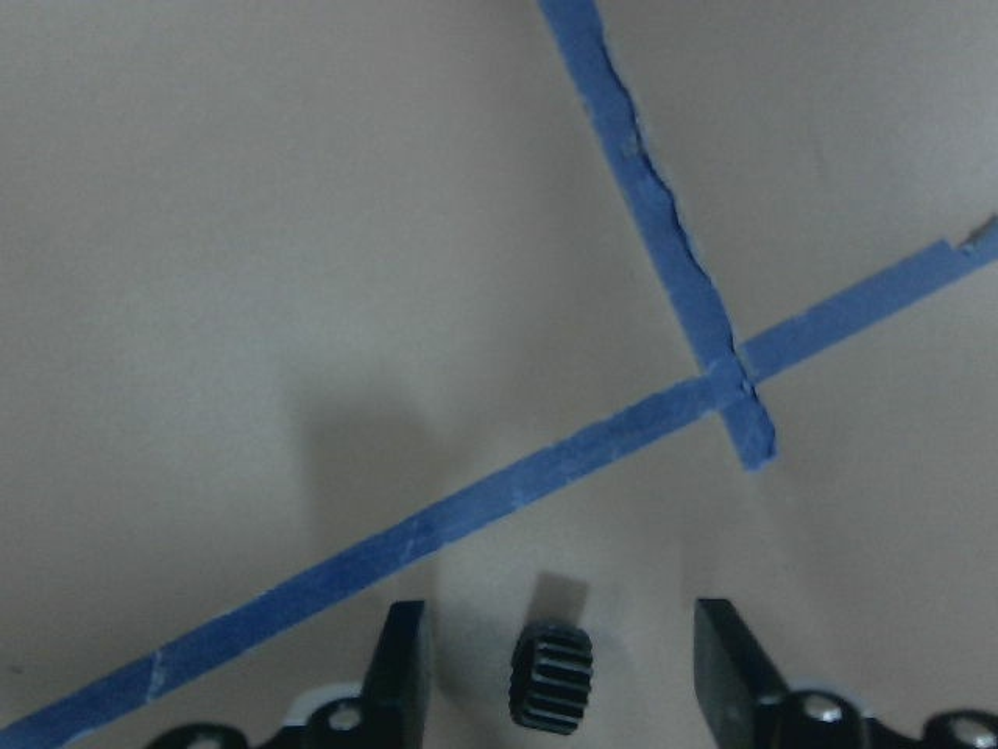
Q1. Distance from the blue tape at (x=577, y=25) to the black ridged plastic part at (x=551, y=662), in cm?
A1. About 13.0cm.

